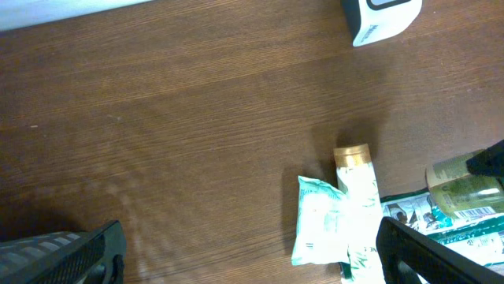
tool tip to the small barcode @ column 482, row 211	29.4 cm
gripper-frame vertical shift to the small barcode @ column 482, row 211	down 10.8 cm
